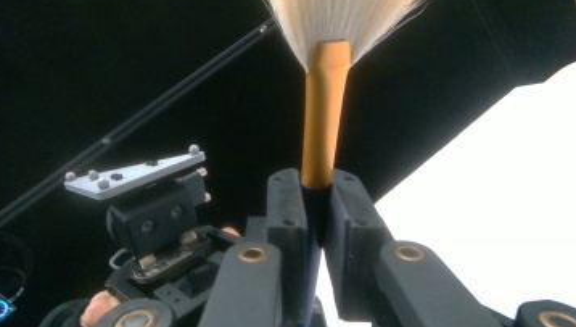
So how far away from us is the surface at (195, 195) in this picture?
The surface at (195, 195) sits about 21.0 centimetres away.

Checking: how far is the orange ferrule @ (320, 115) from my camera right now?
It's roughly 8.6 centimetres from the lens.

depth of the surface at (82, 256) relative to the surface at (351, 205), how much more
The surface at (82, 256) is 95.5 centimetres farther back.

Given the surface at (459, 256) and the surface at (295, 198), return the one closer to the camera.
Going with the surface at (295, 198).

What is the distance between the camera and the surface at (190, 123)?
Around 110.1 centimetres.

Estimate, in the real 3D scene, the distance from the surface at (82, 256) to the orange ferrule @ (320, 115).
About 118.6 centimetres, straight-line.

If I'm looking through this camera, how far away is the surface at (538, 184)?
It's roughly 32.2 centimetres from the lens.

